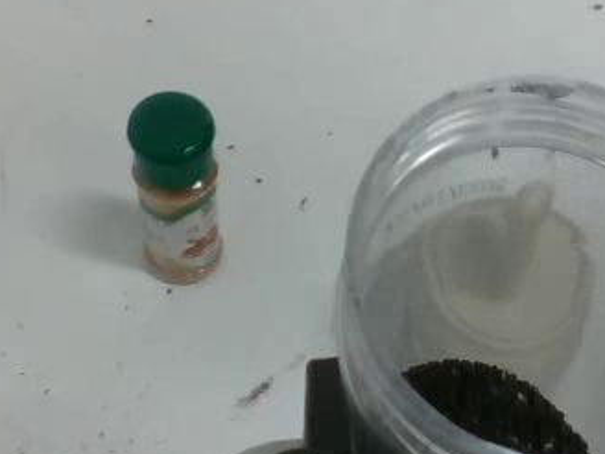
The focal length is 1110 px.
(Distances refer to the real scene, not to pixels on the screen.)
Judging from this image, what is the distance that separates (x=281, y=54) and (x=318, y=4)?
4.4cm

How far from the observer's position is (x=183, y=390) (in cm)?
51.0

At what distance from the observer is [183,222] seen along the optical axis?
0.498m

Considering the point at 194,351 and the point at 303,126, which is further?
the point at 303,126

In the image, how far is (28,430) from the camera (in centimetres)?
49.7

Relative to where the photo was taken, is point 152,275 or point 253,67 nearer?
point 152,275

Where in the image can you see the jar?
[546,310]

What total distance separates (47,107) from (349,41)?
6.68 inches

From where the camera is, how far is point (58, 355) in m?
0.518

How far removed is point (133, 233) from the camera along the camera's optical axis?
1.823ft

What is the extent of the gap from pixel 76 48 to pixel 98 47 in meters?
0.012

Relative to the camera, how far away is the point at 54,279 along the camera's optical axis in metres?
0.539

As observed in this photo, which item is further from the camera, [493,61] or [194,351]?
[493,61]

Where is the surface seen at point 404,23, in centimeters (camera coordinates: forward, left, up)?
(64.1, -5.8, 11.6)

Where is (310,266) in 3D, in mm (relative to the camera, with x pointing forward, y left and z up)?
(549, -4, -20)

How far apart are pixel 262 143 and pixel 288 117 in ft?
0.073

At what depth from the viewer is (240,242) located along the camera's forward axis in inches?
21.87

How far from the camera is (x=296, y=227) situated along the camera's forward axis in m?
0.561
